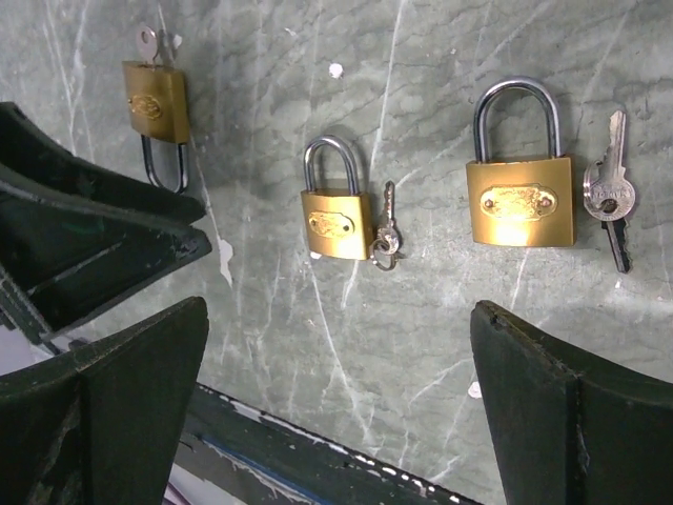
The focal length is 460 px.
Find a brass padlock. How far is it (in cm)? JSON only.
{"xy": [521, 189], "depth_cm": 15.8}
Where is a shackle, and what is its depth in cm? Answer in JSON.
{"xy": [514, 83], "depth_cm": 15.1}
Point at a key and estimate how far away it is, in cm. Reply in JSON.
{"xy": [610, 195], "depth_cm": 15.0}
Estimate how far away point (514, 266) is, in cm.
18.2
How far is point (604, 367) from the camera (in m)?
0.08
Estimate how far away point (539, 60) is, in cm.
15.1
